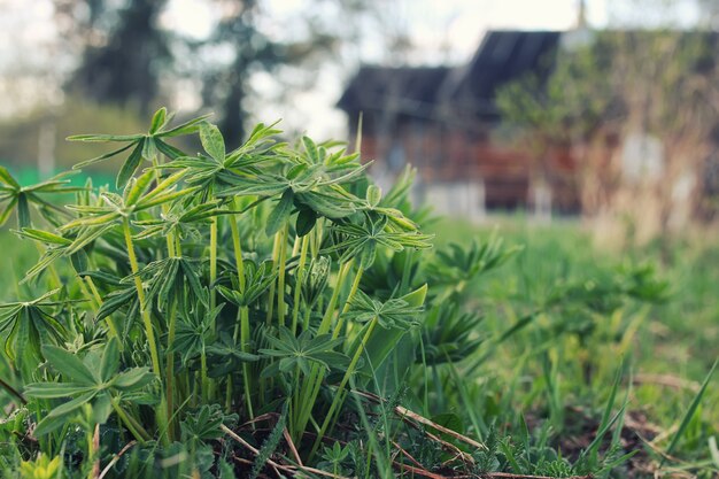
Query: How far is it from the green stem located at (316, 370) over to the plant stem located at (242, 319)? Answer in a sentence.
Result: The segment joining the green stem located at (316, 370) and the plant stem located at (242, 319) has a length of 7.6 cm.
